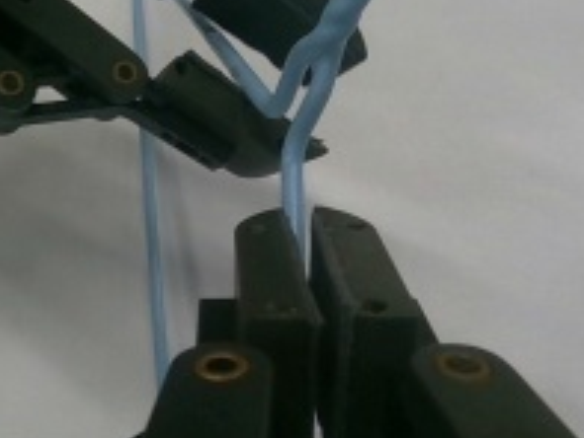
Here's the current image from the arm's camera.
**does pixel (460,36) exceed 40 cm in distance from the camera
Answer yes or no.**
no

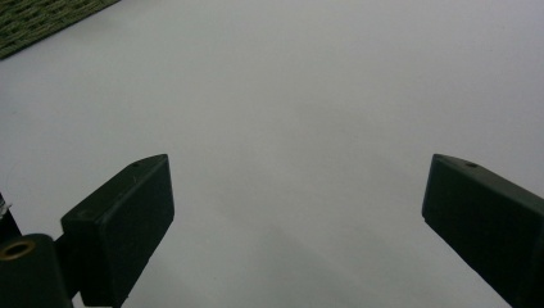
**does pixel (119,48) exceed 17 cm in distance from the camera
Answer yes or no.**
yes

